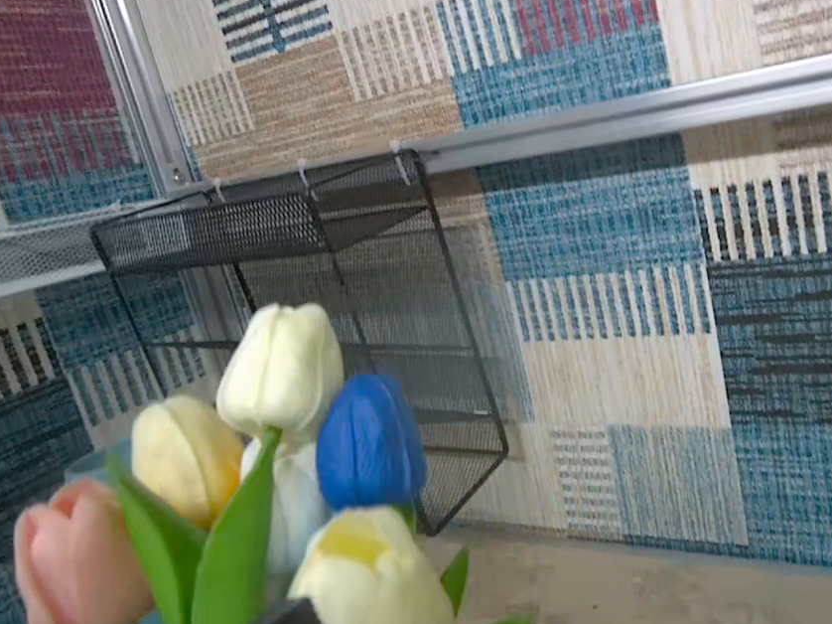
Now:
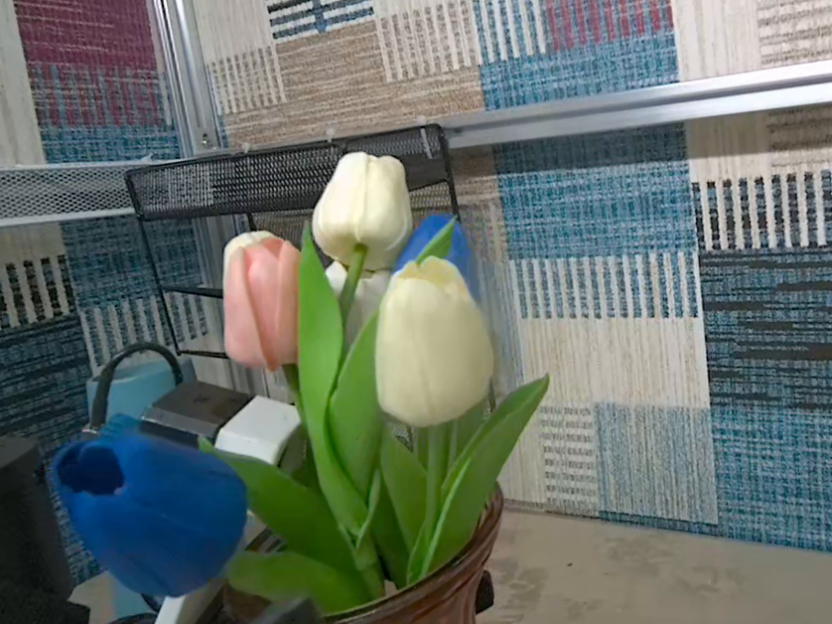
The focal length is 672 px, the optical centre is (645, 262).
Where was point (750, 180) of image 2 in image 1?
[757, 184]
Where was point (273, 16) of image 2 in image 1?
[229, 38]
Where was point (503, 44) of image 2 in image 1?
[475, 51]
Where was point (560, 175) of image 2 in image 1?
[550, 189]
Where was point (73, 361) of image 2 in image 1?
[66, 425]
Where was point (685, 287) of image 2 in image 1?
[695, 302]
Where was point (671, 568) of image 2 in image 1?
[702, 606]
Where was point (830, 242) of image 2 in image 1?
out of view
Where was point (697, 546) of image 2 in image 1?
[728, 576]
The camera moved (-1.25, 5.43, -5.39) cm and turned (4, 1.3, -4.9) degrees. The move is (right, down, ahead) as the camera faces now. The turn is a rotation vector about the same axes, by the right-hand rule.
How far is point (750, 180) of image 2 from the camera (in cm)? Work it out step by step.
Same point in image 1: (757, 184)
Lens distortion: small
Without the rotation = (757, 184) rotated by (-4, -1.3, 4.9) degrees = (745, 240)
Shift in y = 240 - 180 = 60 px
Pixels from centre = 240 - 262 = -22 px
Depth = (focal length * move down - pixels from centre * move ahead) / shift = (672 * 5.43 - (-22) * (-5.39)) / 60 = (3648.96 - 118.58) / 60 = 3530.38 / 60 = 58.8 cm
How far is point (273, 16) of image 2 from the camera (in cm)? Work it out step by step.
Same point in image 1: (229, 38)
Lens distortion: small, but non-square pixels can throw off triangulation
Estimated depth ~ 77.1 cm
